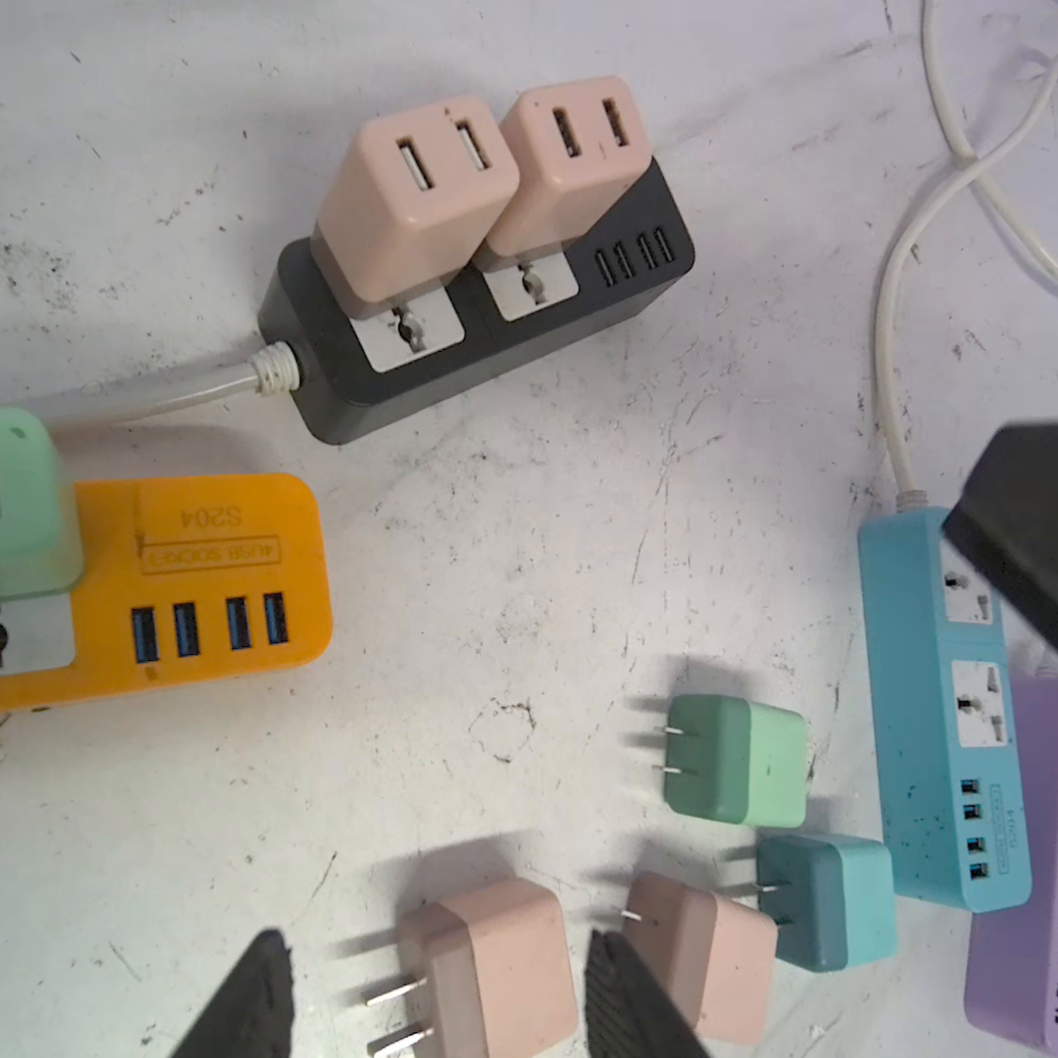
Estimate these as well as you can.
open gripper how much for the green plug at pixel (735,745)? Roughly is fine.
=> 2 in
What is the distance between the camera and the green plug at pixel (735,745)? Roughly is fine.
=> 9 in
